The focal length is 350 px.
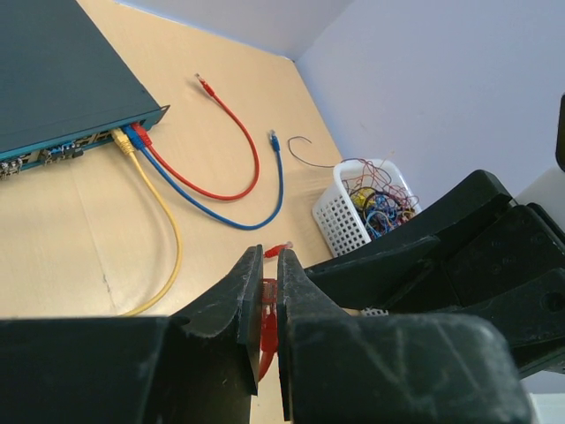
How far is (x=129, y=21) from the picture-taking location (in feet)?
1.790

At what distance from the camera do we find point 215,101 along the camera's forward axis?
0.602 metres

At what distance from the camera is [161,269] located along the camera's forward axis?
401 mm

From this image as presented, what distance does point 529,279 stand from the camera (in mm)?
143

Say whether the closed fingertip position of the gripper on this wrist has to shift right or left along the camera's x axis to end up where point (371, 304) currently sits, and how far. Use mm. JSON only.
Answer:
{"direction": "right", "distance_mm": 56}

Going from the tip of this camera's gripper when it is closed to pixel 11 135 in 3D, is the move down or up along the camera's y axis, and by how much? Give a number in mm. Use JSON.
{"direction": "up", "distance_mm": 91}

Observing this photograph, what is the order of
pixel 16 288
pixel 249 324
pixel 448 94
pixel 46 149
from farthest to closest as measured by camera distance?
1. pixel 448 94
2. pixel 46 149
3. pixel 16 288
4. pixel 249 324

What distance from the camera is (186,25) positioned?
64.7 cm

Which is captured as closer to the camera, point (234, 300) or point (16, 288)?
point (234, 300)

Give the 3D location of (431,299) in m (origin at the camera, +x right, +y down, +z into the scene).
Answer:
(0.077, 0.044, 0.182)

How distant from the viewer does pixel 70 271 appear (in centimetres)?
33.6

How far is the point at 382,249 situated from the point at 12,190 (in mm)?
356

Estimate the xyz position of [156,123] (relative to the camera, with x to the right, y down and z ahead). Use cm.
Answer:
(-18.1, -13.2, 48.6)

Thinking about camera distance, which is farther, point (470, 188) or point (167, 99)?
point (167, 99)

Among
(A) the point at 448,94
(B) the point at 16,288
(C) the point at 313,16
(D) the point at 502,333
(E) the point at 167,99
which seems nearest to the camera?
(D) the point at 502,333

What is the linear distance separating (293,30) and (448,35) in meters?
0.335

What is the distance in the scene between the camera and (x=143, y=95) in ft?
1.454

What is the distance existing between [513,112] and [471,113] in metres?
0.069

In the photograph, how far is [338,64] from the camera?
828 millimetres

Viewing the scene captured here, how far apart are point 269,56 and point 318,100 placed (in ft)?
0.521

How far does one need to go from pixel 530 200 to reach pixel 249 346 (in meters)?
0.148

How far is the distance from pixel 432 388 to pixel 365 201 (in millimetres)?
644

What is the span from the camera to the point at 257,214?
1.799ft

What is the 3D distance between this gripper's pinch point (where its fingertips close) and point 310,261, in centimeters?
44.1

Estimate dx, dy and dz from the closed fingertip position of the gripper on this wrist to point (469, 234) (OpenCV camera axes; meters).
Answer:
(0.095, -0.008, 0.016)

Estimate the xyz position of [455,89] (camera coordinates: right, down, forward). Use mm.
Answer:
(337, -252, 678)

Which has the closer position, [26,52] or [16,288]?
[16,288]
